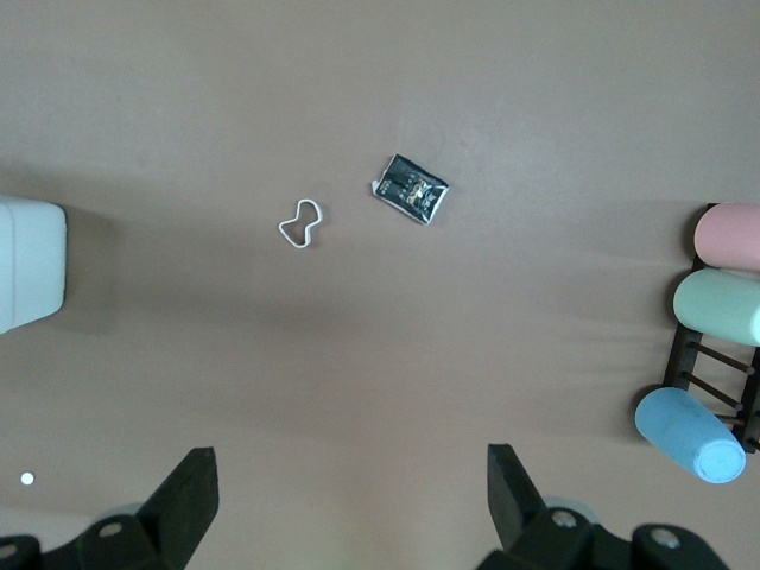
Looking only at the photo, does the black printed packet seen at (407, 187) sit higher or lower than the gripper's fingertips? The black printed packet seen at (407, 187) is higher in the photo.
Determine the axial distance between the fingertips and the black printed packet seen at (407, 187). Close to 14.9 in.
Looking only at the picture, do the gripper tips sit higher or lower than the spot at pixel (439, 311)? The gripper tips are lower in the picture.
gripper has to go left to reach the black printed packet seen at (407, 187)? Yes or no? no
